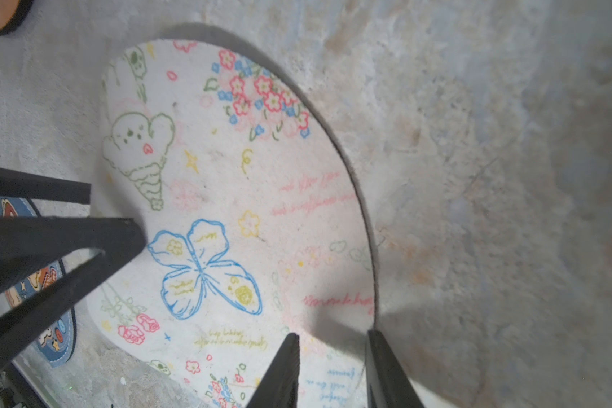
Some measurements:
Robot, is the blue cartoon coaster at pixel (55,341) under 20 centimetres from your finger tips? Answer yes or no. No
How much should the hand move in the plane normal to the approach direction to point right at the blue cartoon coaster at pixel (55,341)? Left 28.4 centimetres; down 13.8 centimetres
